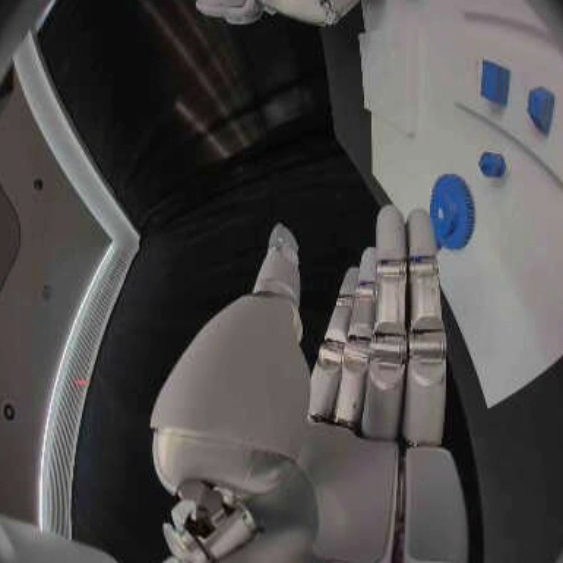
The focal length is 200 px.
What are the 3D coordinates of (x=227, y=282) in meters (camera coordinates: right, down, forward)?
(-0.266, 0.004, 0.962)

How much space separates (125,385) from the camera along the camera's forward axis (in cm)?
97.8

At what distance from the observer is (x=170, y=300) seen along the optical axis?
1.101 meters

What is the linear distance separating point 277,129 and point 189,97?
1.812ft

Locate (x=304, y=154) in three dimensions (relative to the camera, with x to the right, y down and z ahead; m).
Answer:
(0.136, -0.626, 1.137)

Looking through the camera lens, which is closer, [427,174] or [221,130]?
[427,174]

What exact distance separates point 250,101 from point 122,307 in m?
1.551

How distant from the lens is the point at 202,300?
980 millimetres

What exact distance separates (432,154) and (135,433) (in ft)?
4.528

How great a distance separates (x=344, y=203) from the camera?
908 millimetres

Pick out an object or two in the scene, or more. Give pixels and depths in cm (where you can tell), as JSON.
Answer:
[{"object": "gear", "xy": [451, 211], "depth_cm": 12.7}, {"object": "board", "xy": [522, 291]}]

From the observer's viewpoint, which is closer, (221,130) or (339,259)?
(339,259)

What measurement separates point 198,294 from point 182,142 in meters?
0.857

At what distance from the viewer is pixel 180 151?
3.943 feet

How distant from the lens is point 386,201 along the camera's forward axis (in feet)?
0.954

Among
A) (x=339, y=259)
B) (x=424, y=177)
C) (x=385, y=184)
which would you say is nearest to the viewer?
(x=424, y=177)

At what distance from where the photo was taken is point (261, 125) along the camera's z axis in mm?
1068

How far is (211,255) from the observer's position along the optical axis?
3.647ft
